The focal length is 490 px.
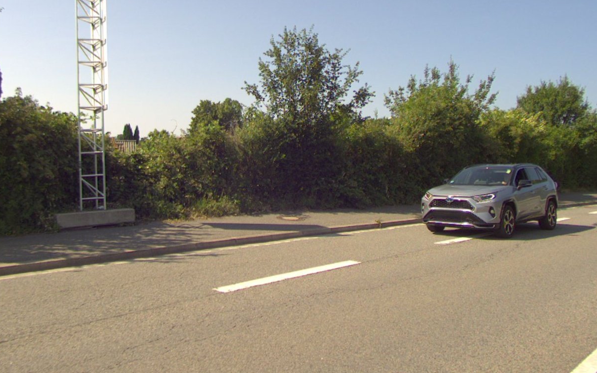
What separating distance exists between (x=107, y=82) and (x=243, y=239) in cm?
454

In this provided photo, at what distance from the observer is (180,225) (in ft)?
36.4

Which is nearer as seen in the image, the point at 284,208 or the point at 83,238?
the point at 83,238

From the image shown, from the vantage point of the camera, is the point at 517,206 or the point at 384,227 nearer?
the point at 517,206

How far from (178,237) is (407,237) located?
511 centimetres

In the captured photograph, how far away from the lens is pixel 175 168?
13164 mm

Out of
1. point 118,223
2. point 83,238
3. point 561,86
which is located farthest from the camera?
point 561,86

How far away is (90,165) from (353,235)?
21.0 feet

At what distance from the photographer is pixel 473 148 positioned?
74.1 ft

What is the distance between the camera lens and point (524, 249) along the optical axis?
390 inches

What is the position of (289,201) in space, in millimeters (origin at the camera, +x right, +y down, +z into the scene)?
(-317, 433, 15204)

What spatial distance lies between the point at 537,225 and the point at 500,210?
3.44 meters

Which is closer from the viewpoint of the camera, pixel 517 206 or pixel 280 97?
pixel 517 206

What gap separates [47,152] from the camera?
1001 cm

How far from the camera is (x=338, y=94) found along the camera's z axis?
52.6ft

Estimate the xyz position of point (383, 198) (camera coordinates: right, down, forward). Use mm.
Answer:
(2944, 384, 18064)

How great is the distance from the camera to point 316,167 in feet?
53.0

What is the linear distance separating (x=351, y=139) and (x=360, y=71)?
296 centimetres

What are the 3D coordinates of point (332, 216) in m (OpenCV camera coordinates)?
(0.89, 0.79, 13.99)

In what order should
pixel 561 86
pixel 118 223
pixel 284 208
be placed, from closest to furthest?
1. pixel 118 223
2. pixel 284 208
3. pixel 561 86

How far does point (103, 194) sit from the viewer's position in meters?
10.7

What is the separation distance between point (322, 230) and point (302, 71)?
6.10 m

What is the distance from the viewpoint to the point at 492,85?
72.8 feet
